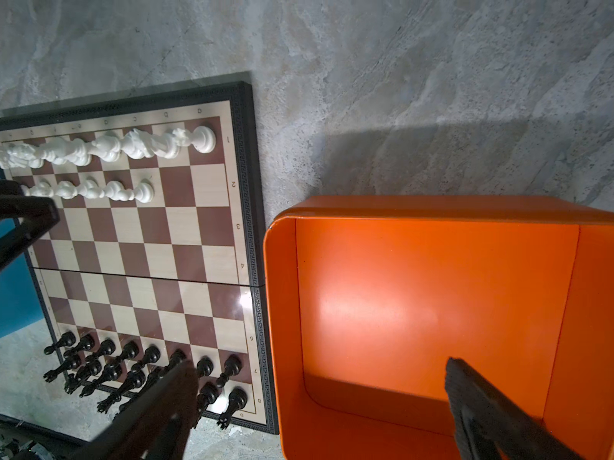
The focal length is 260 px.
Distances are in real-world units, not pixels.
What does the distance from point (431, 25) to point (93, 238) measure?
327mm

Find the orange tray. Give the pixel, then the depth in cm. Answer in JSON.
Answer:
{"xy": [599, 318], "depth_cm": 13.0}

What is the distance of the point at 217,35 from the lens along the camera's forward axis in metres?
0.194

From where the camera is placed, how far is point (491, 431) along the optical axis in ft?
0.238

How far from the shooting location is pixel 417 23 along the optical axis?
153 millimetres

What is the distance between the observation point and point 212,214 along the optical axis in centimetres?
21.4

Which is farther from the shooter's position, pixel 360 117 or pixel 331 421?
pixel 331 421

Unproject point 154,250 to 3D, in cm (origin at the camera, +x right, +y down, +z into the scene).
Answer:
(-13.7, 1.8, 24.2)

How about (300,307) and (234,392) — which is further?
(234,392)

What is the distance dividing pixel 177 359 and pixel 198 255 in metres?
0.105

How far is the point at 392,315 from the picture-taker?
19.9cm

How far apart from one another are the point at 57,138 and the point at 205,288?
184 mm

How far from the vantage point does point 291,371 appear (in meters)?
0.207

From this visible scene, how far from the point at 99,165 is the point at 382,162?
9.61 inches

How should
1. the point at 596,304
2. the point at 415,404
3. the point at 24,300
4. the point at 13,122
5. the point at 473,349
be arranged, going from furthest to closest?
the point at 24,300 → the point at 13,122 → the point at 415,404 → the point at 473,349 → the point at 596,304

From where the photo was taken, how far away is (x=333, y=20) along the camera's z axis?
167mm

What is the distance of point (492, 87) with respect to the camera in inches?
5.83

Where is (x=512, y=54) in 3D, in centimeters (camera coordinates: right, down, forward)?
(11.8, -9.5, 14.2)
